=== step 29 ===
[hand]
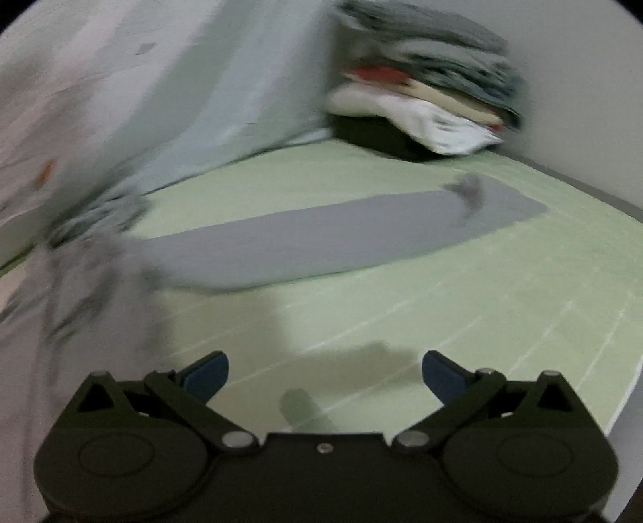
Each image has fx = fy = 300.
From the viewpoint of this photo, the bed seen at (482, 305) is 20.4 cm away.
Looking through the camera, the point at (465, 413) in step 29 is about 6.1 cm away.
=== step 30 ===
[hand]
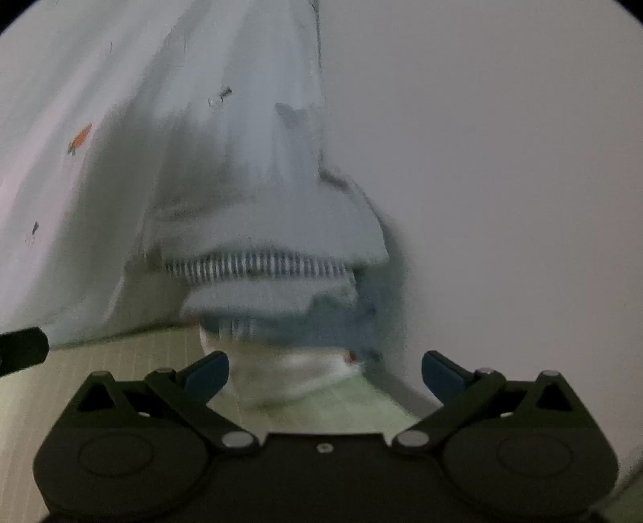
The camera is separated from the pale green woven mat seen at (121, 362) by 47.4 cm.
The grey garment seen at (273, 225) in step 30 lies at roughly 35.4 cm from the camera.
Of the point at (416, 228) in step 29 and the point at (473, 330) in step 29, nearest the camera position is the point at (473, 330) in step 29.
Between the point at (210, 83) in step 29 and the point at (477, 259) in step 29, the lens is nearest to the point at (477, 259) in step 29.
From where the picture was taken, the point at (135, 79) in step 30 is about 35.2 cm away.
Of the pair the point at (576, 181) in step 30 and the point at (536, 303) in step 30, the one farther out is the point at (536, 303) in step 30.
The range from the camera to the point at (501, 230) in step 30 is 23.8 cm.
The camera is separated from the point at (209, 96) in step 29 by 44.9 cm.
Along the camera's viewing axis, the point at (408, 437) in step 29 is 5.4 cm out.
